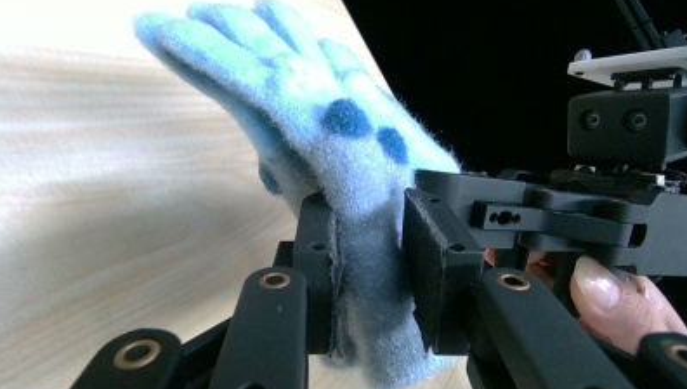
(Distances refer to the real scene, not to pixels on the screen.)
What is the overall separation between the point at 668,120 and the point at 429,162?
100 millimetres

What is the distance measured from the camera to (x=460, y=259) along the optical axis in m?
0.06

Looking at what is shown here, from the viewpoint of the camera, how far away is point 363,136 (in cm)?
9.0

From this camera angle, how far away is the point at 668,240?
0.419 feet

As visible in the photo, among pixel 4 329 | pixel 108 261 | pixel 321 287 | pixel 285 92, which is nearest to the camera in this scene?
pixel 321 287

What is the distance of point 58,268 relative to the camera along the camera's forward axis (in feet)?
0.43

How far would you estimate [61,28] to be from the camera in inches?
6.71

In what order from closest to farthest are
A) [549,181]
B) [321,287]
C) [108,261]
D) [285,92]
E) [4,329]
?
[321,287]
[285,92]
[4,329]
[108,261]
[549,181]

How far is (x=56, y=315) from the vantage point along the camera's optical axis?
0.13m

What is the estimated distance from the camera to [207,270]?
17.6 centimetres

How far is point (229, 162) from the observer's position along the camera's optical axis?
8.47 inches

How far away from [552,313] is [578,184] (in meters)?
0.14

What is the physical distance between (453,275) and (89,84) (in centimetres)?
18.3

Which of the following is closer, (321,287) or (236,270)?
(321,287)

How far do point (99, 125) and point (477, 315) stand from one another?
0.570ft

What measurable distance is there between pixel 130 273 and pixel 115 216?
2.5 centimetres

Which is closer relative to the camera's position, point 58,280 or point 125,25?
point 58,280

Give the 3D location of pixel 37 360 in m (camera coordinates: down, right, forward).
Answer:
(0.053, -0.098, 0.118)

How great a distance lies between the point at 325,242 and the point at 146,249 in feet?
0.40

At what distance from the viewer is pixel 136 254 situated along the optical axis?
0.506 ft

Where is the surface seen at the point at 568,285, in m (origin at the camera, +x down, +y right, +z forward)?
(0.035, 0.086, 0.145)

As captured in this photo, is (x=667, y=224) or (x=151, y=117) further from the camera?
(x=151, y=117)

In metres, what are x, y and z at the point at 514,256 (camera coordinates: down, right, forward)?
(0.023, 0.063, 0.139)
